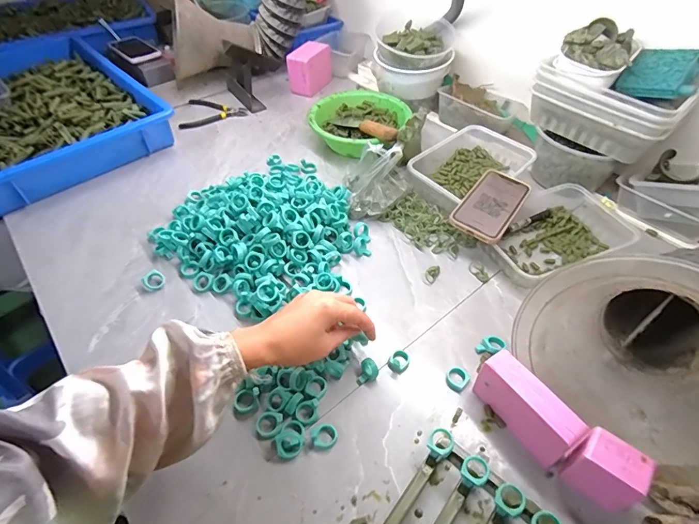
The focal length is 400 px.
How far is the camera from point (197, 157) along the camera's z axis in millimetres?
823

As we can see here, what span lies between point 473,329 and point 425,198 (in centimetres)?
26.2

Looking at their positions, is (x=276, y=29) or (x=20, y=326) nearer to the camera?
(x=276, y=29)

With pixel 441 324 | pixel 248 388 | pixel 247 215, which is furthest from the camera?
pixel 247 215

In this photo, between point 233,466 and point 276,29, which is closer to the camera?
point 233,466

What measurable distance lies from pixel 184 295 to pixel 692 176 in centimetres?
83.5

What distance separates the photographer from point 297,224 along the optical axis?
61.1 centimetres

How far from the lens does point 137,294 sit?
1.919 feet

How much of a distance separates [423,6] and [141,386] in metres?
1.057

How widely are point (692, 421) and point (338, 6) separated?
3.959ft

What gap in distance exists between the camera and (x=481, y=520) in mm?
392

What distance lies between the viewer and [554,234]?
2.153ft

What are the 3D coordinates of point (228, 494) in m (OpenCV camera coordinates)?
(-0.123, 0.237, 0.409)

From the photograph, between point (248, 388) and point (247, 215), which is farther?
point (247, 215)

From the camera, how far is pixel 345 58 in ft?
3.445

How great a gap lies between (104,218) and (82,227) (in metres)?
0.037

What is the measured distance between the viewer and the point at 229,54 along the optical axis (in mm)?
892

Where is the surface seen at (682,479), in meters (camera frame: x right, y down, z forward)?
(0.306, 0.200, 0.369)

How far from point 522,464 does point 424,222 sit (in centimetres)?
37.6

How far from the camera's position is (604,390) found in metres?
0.461

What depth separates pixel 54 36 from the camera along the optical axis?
1065 millimetres

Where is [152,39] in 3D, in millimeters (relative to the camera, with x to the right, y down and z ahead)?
(-560, -632, 1140)

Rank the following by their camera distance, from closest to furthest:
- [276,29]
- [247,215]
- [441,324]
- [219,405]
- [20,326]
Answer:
[219,405] → [441,324] → [247,215] → [276,29] → [20,326]
